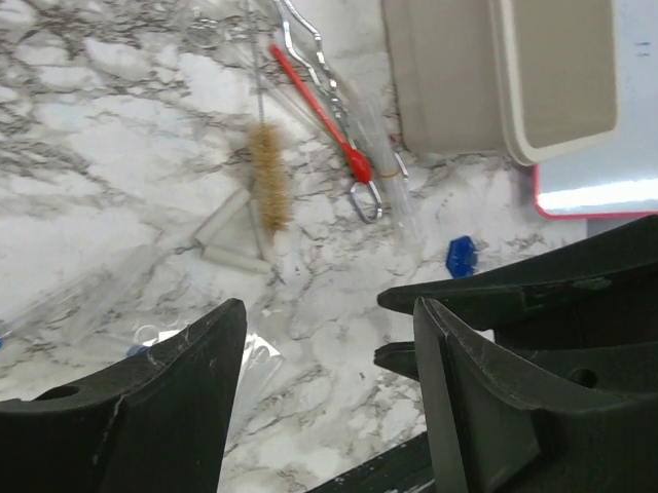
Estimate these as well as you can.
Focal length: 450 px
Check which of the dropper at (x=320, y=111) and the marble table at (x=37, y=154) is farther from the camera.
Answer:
The dropper
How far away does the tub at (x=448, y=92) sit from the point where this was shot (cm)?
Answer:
38.8 cm
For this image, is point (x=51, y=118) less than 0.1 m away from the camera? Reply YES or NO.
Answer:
NO
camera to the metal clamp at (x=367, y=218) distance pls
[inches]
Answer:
17.2 in
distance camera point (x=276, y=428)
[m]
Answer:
0.390 m
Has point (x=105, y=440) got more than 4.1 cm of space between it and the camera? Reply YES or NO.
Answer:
YES
